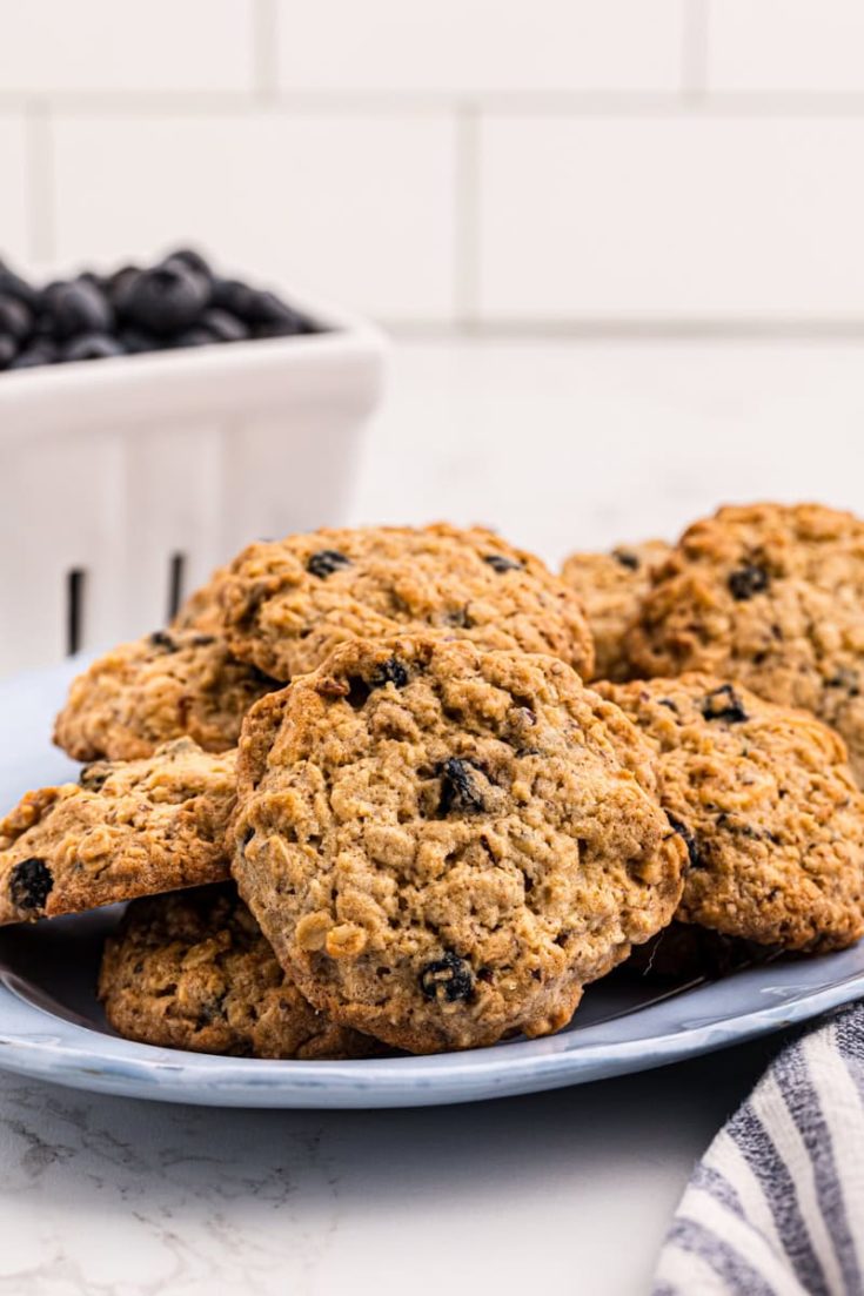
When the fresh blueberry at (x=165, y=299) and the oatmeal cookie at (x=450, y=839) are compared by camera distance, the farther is the fresh blueberry.
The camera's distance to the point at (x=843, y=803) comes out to 42.1 centimeters.
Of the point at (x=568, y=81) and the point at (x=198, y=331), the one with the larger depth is the point at (x=568, y=81).
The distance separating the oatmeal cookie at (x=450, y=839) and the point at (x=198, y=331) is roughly 19.3 centimeters.
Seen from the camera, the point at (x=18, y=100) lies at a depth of 81.2 centimeters.
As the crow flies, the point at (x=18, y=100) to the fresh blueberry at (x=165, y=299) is 28.3 centimeters.
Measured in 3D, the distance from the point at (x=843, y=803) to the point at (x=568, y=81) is 44.7 centimeters.
